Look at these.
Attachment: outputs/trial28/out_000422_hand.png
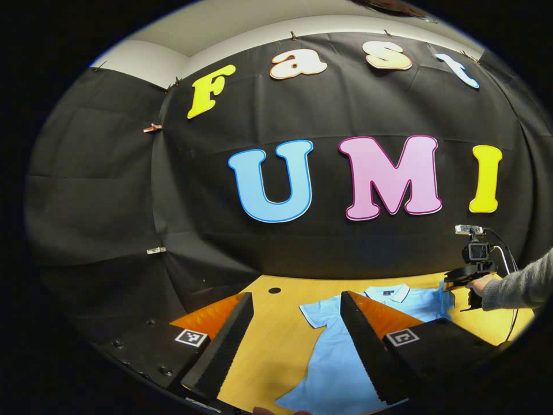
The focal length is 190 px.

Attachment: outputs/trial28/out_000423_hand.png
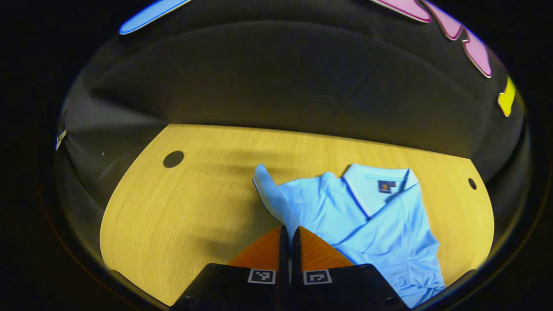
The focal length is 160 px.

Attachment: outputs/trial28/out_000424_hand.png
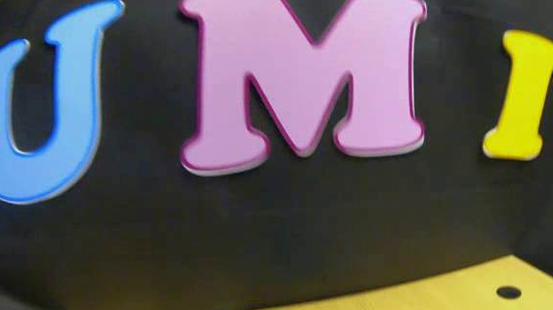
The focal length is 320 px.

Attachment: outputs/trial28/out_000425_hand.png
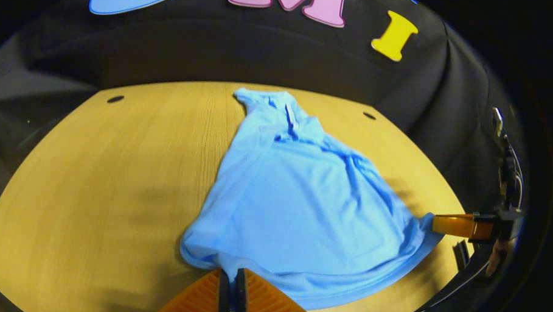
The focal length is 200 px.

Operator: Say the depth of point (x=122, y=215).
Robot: 153 millimetres.
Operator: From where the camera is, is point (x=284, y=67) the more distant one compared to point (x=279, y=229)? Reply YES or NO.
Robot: YES.
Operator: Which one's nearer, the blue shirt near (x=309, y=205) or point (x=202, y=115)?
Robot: The blue shirt near (x=309, y=205).
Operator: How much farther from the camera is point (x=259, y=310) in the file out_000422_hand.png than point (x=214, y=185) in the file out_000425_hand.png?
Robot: 325 millimetres.
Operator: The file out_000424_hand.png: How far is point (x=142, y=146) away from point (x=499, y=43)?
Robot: 566 millimetres.
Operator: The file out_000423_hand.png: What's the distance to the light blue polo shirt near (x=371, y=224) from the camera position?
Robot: 171 millimetres.
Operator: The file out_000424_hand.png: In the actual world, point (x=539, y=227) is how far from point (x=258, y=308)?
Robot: 648 millimetres.
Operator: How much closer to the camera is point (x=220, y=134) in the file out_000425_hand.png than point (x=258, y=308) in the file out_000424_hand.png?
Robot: 172 millimetres.
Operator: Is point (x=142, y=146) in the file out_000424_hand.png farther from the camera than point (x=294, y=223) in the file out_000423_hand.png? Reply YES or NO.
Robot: YES.
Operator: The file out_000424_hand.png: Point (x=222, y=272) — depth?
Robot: 457 millimetres.
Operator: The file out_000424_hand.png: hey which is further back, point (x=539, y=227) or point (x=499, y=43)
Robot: Point (x=539, y=227).
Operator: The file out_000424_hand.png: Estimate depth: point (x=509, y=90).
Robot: 417 millimetres.
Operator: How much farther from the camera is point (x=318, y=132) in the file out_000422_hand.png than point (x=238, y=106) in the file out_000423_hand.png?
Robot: 298 millimetres.
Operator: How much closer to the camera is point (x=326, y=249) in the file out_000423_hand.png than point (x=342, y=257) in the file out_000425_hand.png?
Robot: 83 millimetres.
